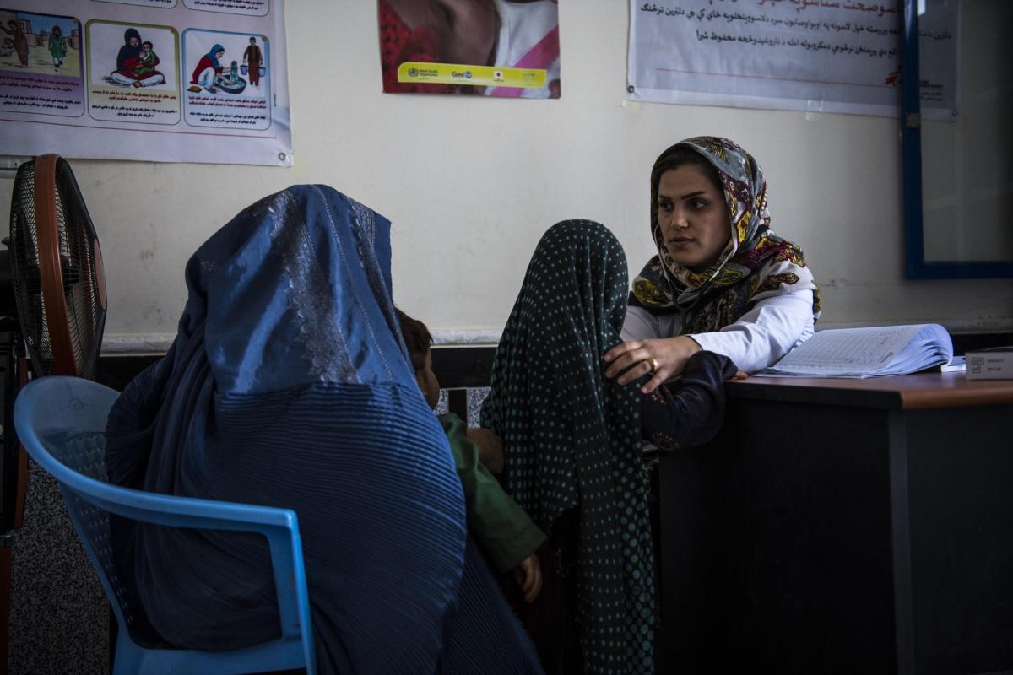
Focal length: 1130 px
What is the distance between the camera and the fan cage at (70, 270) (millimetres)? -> Depth: 2125 mm.
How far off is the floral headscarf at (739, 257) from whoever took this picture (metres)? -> I'd estimate 2.598 m.
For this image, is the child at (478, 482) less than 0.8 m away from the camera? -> no
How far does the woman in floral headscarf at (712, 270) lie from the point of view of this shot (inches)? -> 102.1 in from the camera.
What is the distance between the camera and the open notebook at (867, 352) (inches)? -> The open notebook at (867, 352) sits about 83.0 in away.
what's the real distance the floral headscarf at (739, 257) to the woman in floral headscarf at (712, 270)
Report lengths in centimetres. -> Around 7.1 cm.
